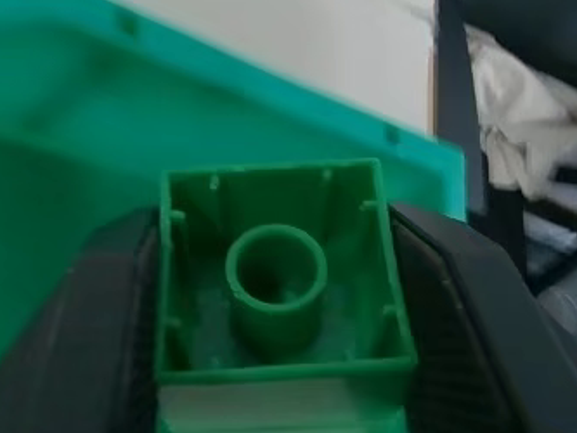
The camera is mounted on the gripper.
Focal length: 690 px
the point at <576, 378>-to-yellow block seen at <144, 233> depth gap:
not in this picture
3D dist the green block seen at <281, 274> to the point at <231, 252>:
0.4 inches
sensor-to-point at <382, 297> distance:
3.4 inches
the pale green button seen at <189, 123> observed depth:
no pale green button visible
